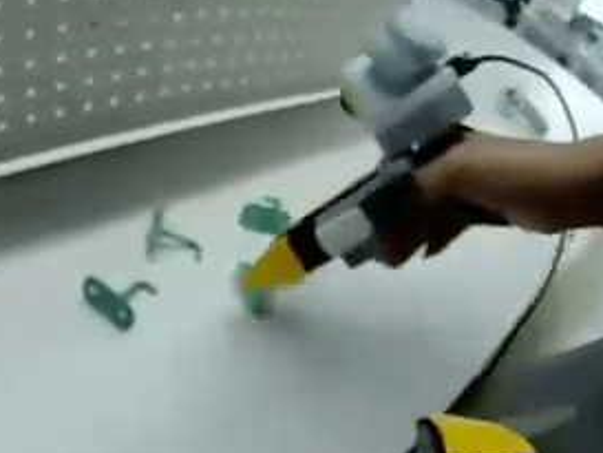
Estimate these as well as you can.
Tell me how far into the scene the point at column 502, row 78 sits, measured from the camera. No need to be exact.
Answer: 106 centimetres
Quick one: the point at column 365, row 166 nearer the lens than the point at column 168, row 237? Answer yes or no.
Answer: No
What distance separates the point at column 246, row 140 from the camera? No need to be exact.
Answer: 48 centimetres
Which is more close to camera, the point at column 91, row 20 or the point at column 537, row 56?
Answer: The point at column 91, row 20
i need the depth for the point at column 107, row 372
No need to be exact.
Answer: 26 centimetres
